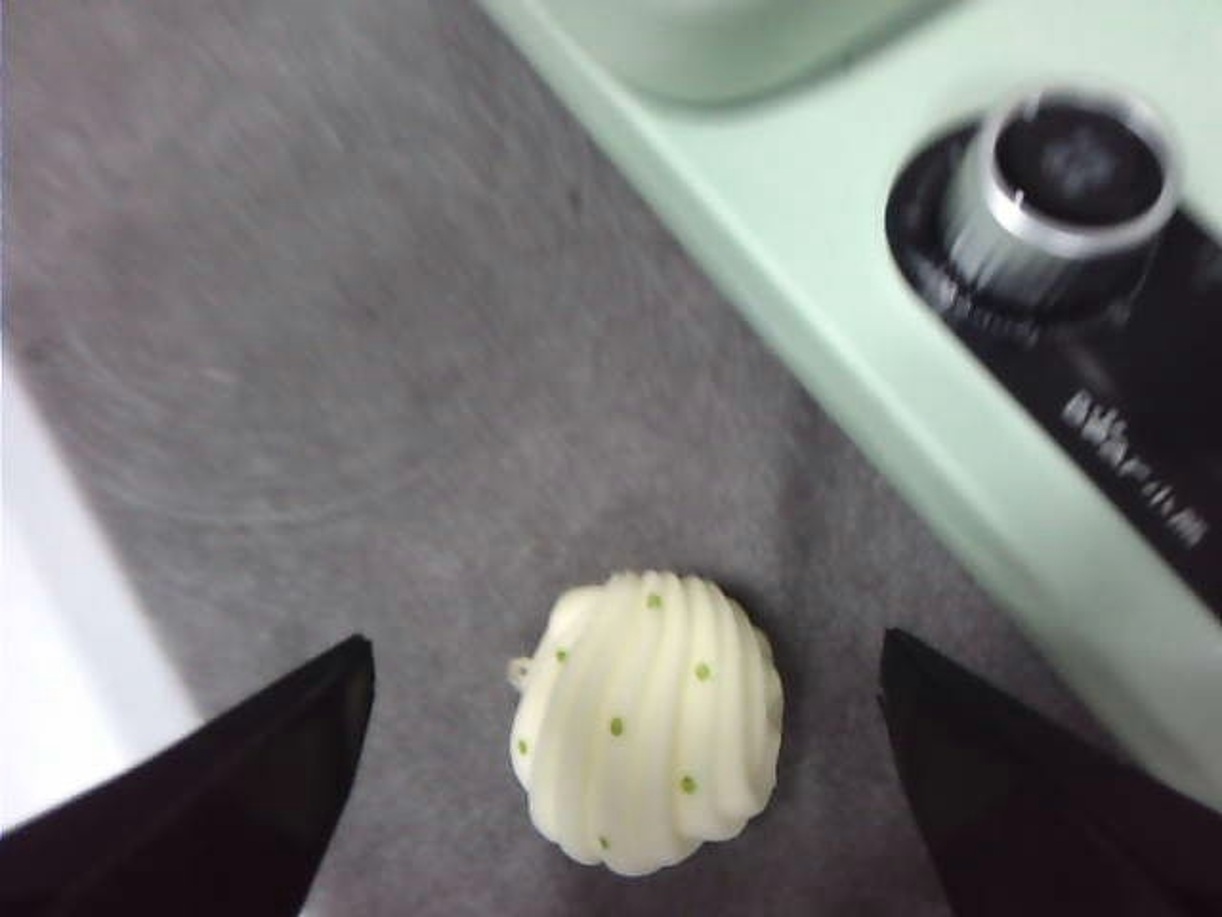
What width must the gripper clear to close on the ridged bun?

2.1 inches, roughly.

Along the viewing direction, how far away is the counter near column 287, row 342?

The counter sits about 8.7 inches away.

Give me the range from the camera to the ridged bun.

6.3 inches or so.

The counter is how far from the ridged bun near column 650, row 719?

That's roughly 5.3 inches.

